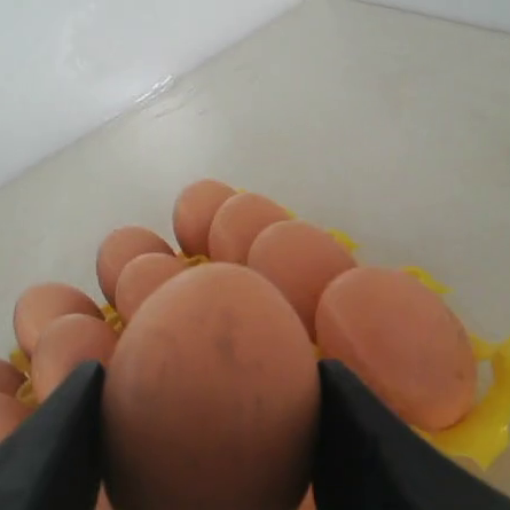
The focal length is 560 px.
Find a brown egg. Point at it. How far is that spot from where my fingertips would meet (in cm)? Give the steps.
Where the fingertips would meet: pixel (211, 401), depth ≈ 12.0 cm
Brown egg: pixel (211, 403), depth ≈ 9.3 cm
Ahead = object depth - fingertip depth = 9.3 - 12.0 = -2.7 cm
Right of the fingertips ≈ 0.0 cm
Down from the fingertips ≈ -0.7 cm
Straight-line distance = sqrt(ahead^2 + right^2 + down^2) = sqrt((-2.7)^2 + 0.0^2 + (-0.7)^2) = 2.8 cm
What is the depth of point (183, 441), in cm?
9.2
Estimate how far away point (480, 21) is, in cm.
44.5
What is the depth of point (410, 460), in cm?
8.1
